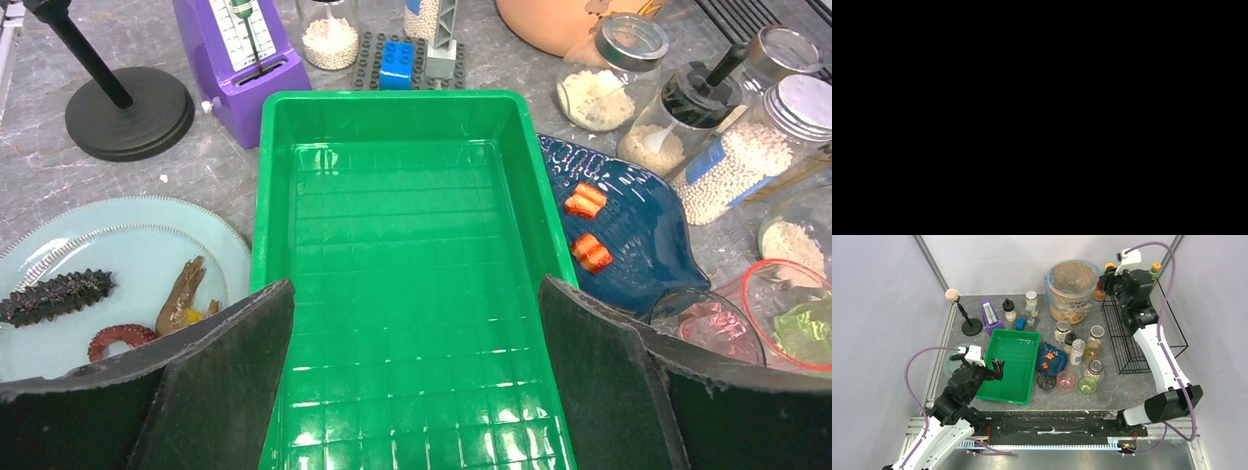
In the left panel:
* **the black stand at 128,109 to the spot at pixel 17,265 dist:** 17cm
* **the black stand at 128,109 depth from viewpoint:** 41cm
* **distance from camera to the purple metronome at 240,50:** 37cm
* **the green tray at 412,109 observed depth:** 41cm
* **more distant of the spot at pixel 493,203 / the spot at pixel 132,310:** The spot at pixel 493,203
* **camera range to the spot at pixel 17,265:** 34cm
